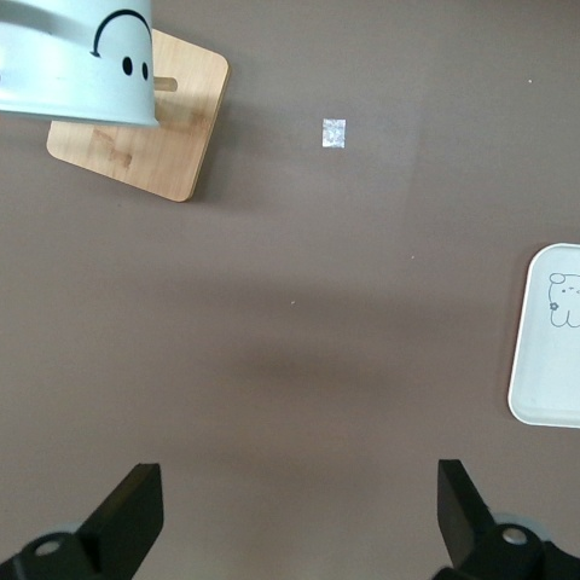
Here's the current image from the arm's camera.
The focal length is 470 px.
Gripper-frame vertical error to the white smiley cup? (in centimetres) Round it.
17 centimeters up

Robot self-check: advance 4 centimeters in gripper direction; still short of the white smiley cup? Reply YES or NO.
YES

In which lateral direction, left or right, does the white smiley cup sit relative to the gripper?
left

